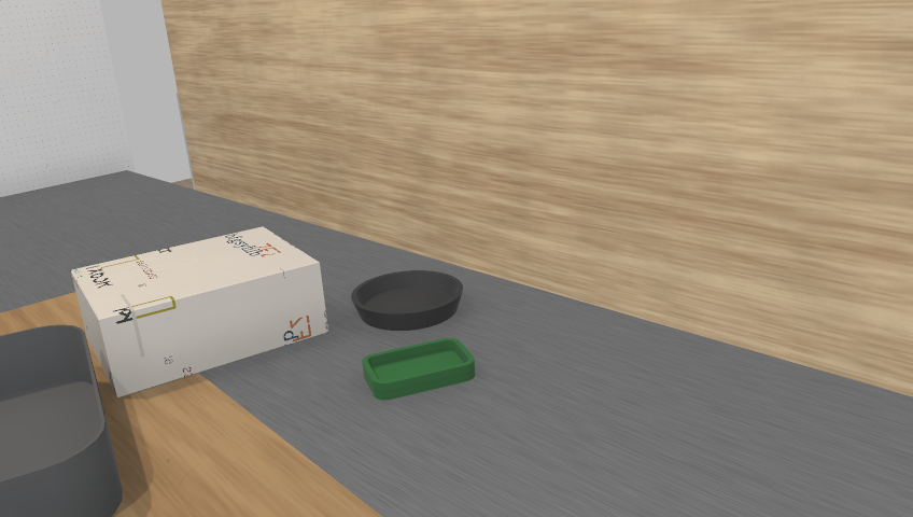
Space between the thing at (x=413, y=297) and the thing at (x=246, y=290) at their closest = 2.4 centimetres
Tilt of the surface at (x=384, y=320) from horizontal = 72 degrees
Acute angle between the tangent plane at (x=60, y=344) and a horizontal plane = 90 degrees
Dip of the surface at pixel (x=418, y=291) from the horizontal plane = 2 degrees
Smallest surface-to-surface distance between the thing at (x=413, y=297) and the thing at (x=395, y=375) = 4.0 centimetres
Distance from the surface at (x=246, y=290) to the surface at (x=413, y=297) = 14.2 centimetres
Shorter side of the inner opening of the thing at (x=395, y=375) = 3.6 centimetres
